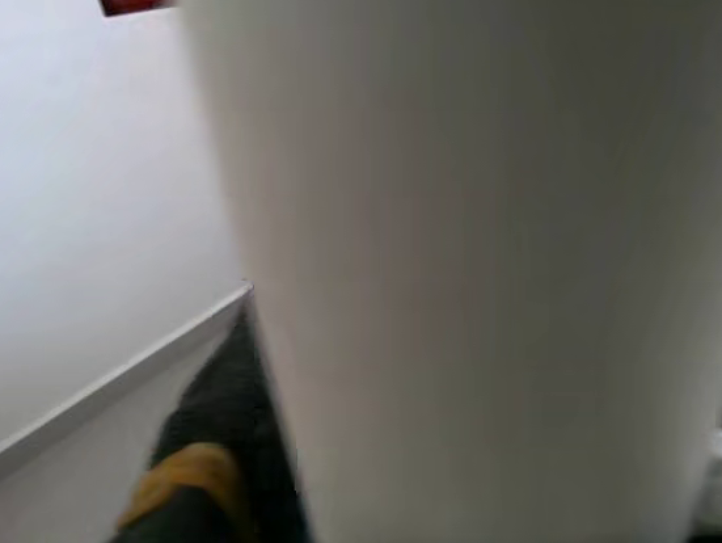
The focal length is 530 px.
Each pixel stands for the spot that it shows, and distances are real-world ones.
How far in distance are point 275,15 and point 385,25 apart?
0.012 meters

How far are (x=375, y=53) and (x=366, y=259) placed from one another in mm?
19

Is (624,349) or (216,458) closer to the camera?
(624,349)

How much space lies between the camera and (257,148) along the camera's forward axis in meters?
0.059

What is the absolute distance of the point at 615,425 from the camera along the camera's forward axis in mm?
51

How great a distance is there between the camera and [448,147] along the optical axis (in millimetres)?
47

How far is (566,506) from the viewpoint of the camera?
5.5 cm

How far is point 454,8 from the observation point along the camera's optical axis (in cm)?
4.2

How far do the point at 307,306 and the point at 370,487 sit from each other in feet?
0.076

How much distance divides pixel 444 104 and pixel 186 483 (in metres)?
0.053

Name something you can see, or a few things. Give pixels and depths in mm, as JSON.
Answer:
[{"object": "leg", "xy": [486, 248], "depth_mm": 48}]

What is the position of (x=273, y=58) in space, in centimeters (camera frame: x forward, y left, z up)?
(5.3, 0.9, 2.2)

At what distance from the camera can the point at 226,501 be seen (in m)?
0.064

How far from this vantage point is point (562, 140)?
0.150 ft

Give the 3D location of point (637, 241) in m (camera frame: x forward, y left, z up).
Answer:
(0.044, -0.024, 0.003)

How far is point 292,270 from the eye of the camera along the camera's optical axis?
5.7 centimetres
